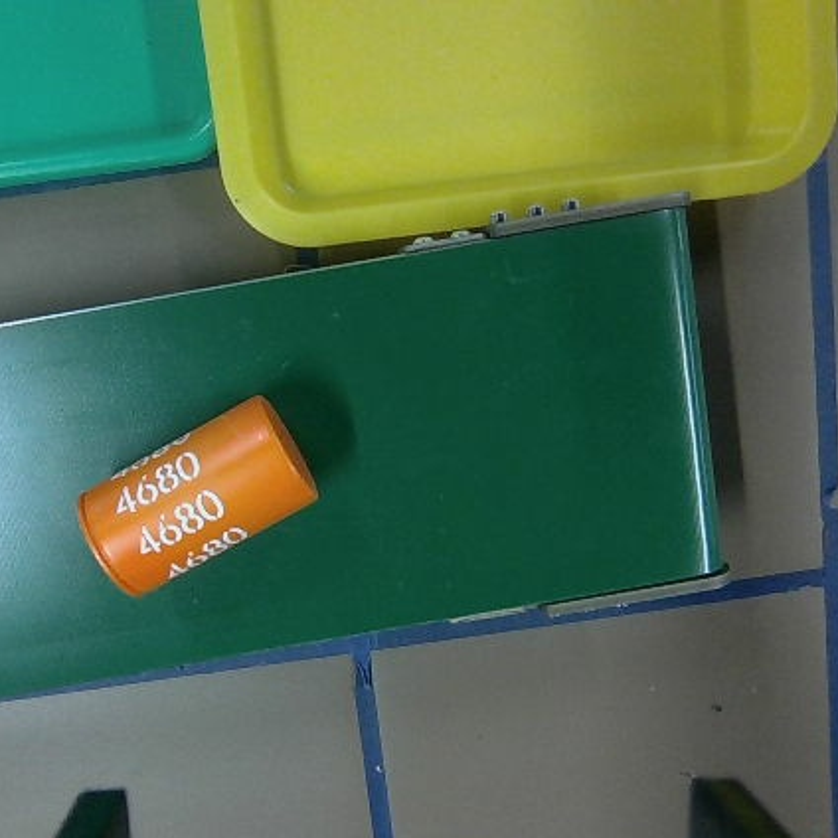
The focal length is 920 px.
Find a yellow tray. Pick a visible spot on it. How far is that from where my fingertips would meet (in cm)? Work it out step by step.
Where the fingertips would meet: pixel (403, 805), depth ≈ 16.0 cm
Yellow tray: pixel (374, 117), depth ≈ 41.6 cm
Ahead = object depth - fingertip depth = 41.6 - 16.0 = 25.6 cm
Right of the fingertips ≈ 0.6 cm
Down from the fingertips ≈ -21.9 cm
Distance = sqrt(ahead^2 + right^2 + down^2) = sqrt(25.6^2 + 0.6^2 + (-21.9)^2) = 33.7 cm
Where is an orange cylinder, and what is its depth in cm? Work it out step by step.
Location: (228, 479)
Edges: (94, 555), (292, 443)
Span in pixels = sqrt((292 - 94)^2 + (555 - 443)^2) = 227 px
True span ≈ 8.7 cm
Depth = focal length * true span / span in pixels = 920 * 8.7 / 227 = 35.3 cm
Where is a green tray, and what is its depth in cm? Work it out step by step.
Location: (493, 406)
Edges: (162, 298), (223, 655)
Span in pixels = sqrt((223 - 162)^2 + (655 - 298)^2) = 362 px
True span ≈ 14.8 cm
Depth = focal length * true span / span in pixels = 920 * 14.8 / 362 = 37.6 cm
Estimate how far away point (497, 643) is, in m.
0.464
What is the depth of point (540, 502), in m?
0.377
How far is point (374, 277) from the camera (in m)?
0.362
